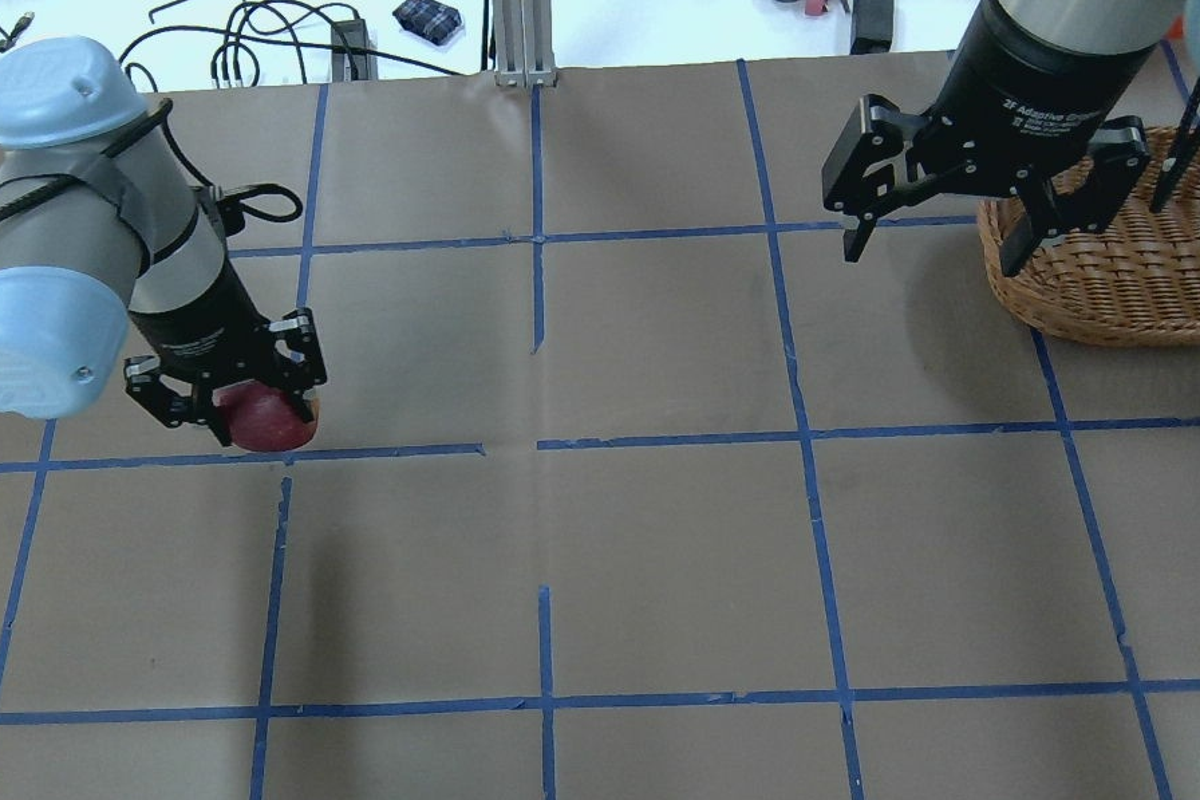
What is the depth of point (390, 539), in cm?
85.5
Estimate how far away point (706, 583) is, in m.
0.823
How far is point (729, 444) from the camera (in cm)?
87.2
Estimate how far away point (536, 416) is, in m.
0.899
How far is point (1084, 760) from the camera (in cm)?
74.6
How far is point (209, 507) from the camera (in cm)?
87.7
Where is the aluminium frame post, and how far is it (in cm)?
(524, 32), 99.9 cm
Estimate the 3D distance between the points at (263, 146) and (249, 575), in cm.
50.5
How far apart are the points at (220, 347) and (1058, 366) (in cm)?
76.2
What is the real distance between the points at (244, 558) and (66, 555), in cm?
16.8
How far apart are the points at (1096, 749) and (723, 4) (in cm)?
96.7
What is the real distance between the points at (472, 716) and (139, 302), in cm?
42.2
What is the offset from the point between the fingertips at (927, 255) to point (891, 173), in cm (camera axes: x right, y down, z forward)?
-4.2, -3.3, -5.2
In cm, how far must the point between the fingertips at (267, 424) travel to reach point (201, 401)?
7.7
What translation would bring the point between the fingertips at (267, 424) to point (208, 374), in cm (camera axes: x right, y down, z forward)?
-1.6, -3.1, -9.4
